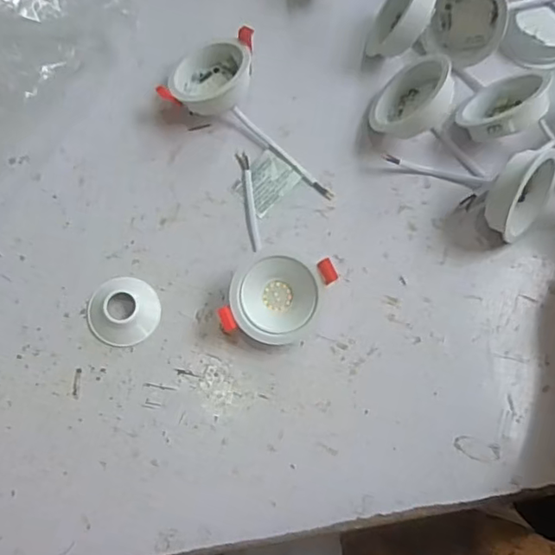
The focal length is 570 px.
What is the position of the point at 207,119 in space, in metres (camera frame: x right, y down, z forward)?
(-0.065, -0.133, 0.514)

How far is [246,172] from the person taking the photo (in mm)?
502

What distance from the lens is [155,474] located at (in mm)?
410

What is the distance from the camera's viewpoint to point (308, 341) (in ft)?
1.491

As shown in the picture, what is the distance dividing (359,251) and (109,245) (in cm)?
20.8

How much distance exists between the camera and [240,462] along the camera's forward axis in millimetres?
419

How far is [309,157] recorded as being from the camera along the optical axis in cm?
51.3

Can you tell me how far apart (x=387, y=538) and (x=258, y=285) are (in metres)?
0.850

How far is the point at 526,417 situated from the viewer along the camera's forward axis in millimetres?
446

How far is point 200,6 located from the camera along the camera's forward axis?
1.867 feet

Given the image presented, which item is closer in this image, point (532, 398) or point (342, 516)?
point (342, 516)

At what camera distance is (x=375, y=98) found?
53.0cm

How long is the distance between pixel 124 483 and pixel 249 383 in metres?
0.122

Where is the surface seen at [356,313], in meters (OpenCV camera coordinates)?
(0.062, 0.034, 0.466)

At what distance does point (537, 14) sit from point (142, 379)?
46.7 cm

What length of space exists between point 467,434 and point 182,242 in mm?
273

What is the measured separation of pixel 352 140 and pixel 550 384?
0.849 ft

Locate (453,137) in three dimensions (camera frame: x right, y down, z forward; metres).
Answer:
(0.148, -0.114, 0.521)

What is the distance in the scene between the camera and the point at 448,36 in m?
0.554
